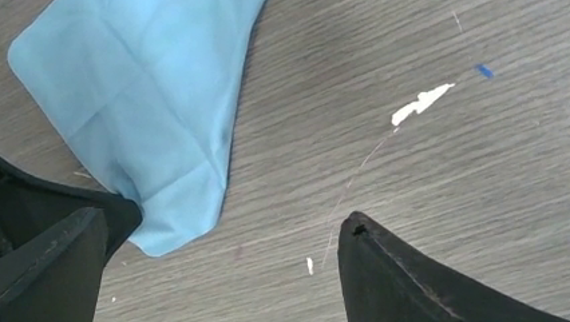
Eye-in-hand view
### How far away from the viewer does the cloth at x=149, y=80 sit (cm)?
26.9 centimetres

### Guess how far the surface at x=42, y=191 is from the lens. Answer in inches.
8.9 inches

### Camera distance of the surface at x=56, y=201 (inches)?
9.2 inches

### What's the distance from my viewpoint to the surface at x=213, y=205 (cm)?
27.8 centimetres

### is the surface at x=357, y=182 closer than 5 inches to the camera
No

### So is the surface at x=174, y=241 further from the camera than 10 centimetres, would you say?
Yes

